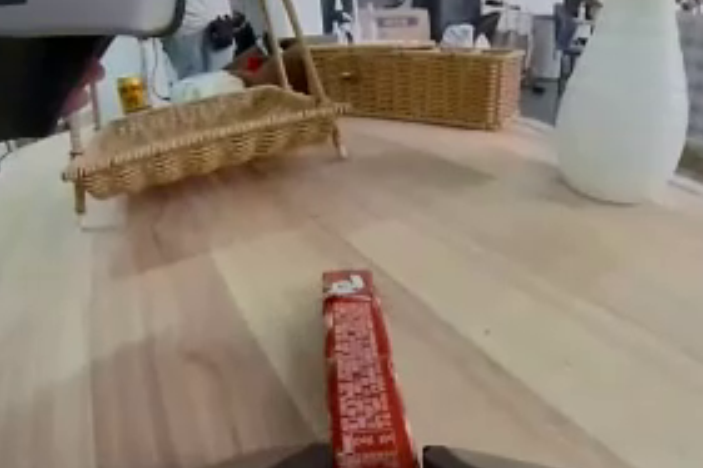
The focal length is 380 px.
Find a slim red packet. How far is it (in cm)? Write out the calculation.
Location: (364, 384)
Edges: (329, 400), (401, 395)
Size in pixels = √((401 - 329)² + (400 - 395)²) = 72 px
True size ≈ 2.3 cm
Depth = focal length · true size / size in pixels = 380 · 2.3 / 72 = 12.1 cm
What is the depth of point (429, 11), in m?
2.623
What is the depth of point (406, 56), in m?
0.444
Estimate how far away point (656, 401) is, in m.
0.124
